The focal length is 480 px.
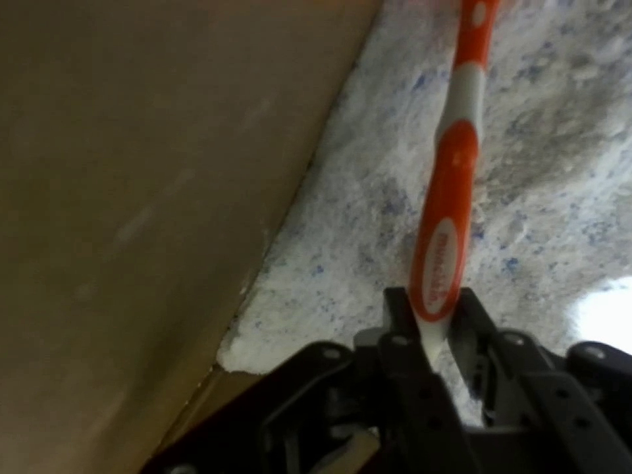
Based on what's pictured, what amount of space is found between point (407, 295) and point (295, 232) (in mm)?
52

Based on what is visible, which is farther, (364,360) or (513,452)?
(364,360)

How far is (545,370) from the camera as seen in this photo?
9.7cm

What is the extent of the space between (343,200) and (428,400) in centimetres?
10.0

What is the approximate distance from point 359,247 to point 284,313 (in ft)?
0.124

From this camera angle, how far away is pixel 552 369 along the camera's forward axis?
0.099 meters

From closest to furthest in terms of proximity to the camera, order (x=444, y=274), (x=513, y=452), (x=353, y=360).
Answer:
1. (x=513, y=452)
2. (x=353, y=360)
3. (x=444, y=274)

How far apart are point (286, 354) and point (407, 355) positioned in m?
0.084

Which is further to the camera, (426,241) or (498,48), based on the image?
(498,48)

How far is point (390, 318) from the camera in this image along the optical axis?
0.446ft

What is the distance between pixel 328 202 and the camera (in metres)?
0.179

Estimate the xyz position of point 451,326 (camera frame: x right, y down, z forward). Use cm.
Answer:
(3.5, 2.3, 12.4)

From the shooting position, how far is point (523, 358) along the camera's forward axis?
103mm

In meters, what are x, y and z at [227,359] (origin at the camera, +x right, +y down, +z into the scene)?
(-0.032, 0.045, 0.179)

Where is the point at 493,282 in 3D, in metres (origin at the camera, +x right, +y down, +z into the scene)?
(0.066, 0.017, 0.177)

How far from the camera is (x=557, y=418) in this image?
0.083m

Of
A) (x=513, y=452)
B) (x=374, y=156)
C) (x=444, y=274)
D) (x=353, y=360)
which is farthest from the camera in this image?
(x=374, y=156)

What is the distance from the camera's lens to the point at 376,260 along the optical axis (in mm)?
182

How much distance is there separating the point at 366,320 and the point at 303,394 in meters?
0.092

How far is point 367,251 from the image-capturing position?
0.181 meters

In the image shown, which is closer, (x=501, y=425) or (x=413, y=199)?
(x=501, y=425)

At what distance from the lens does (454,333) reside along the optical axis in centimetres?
12.1

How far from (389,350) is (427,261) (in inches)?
1.56
